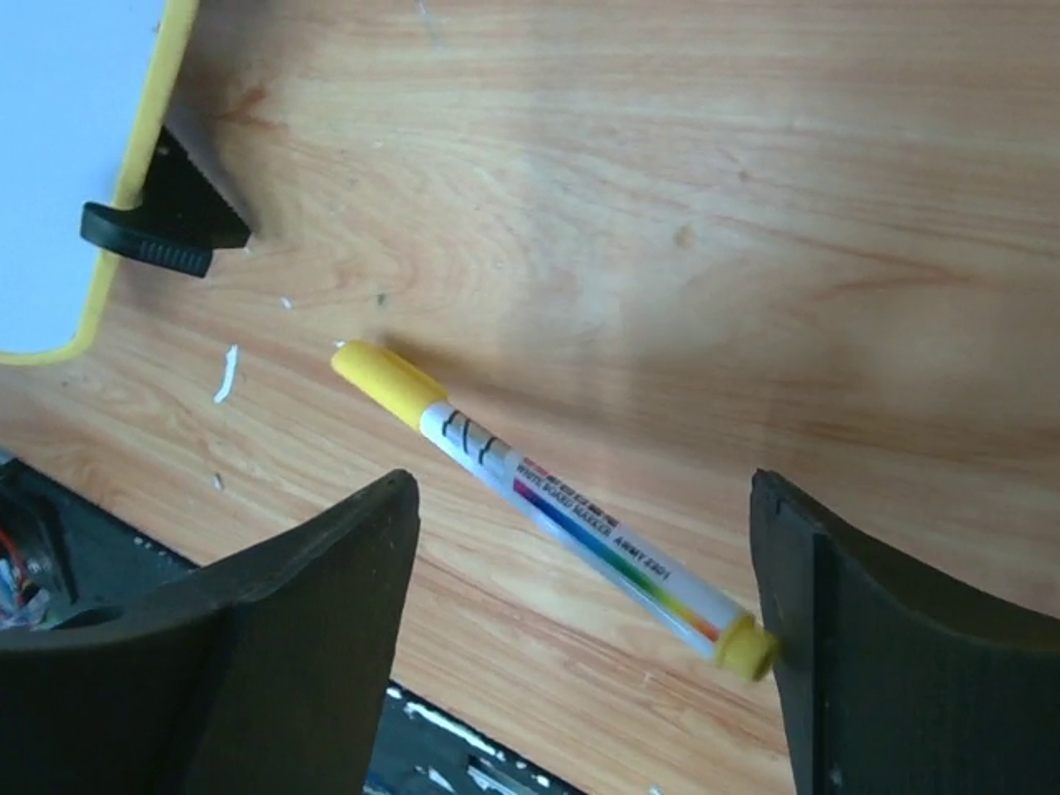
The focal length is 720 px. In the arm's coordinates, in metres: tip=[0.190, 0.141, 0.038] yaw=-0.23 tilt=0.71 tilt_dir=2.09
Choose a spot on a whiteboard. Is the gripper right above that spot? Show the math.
Whiteboard: at (32, 67)
Where the gripper would land: (584, 486)
Error right in the picture ≈ -0.127 m
Error up in the picture ≈ 0.083 m
Picture right, in the arm's axes = (cos(yaw), sin(yaw)) = (cos(-0.23), sin(-0.23)) = (0.974, -0.228)
Picture up, in the arm's axes = (-sin(yaw), cos(yaw)) = (0.228, 0.974)
Move = error right * picture right + error up * picture up = -0.127 * (0.974, -0.228) + 0.083 * (0.228, 0.974) = (-0.105, 0.110) m
New position = tip + move = (0.190, 0.141) + (-0.105, 0.110) = (0.085, 0.251) m
Length of the move = sqrt((-0.105)^2 + 0.110^2) = 0.152 m
Lined up (within 0.02 m)? 0.152 >= 0.02, so no
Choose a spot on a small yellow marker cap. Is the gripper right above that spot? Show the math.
Small yellow marker cap: at (378, 371)
Where the gripper would land: (584, 486)
Error right in the picture ≈ -0.074 m
Error up in the picture ≈ 0.008 m
Picture right, in the arm's axes = (cos(yaw), sin(yaw)) = (cos(-0.23), sin(-0.23)) = (0.974, -0.228)
Picture up, in the arm's axes = (-sin(yaw), cos(yaw)) = (0.228, 0.974)
Move = error right * picture right + error up * picture up = -0.074 * (0.974, -0.228) + 0.008 * (0.228, 0.974) = (-0.070, 0.025) m
New position = tip + move = (0.190, 0.141) + (-0.070, 0.025) = (0.120, 0.166) m
Length of the move = sqrt((-0.070)^2 + 0.025^2) = 0.074 m
Lined up (within 0.02 m)? 0.074 >= 0.02, so no
